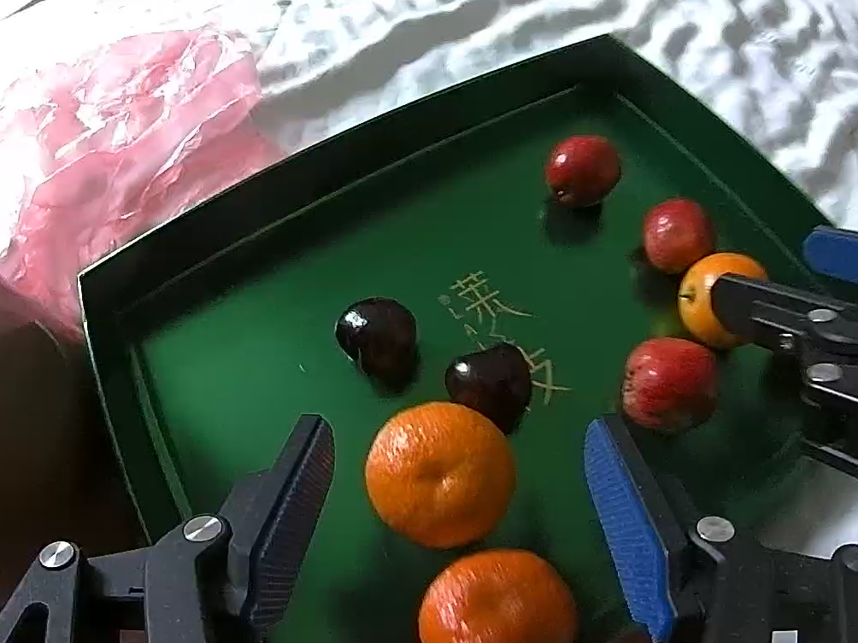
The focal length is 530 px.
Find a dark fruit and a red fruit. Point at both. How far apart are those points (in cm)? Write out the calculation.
Dark fruit: at (492, 382), depth ≈ 17.0 cm
Red fruit: at (667, 375), depth ≈ 16.3 cm
Offset across the image ≈ 5.8 cm
Depth offset = 17.0 − 16.3 = 0.7 cm
Straight-line distance = √(offset across the image² + depth offset²) = √(5.8² + 0.7²) = 5.8 cm
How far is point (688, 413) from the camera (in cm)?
16.4
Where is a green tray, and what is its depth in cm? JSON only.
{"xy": [212, 317], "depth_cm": 20.6}
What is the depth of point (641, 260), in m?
0.219
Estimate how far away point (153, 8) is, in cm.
35.6
